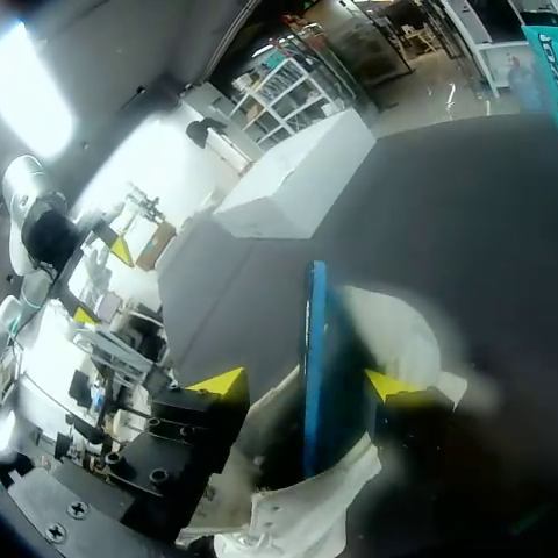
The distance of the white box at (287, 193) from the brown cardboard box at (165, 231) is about 394.0 centimetres.
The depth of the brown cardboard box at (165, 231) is 349.5 centimetres.
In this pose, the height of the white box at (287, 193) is 10.1 centimetres.
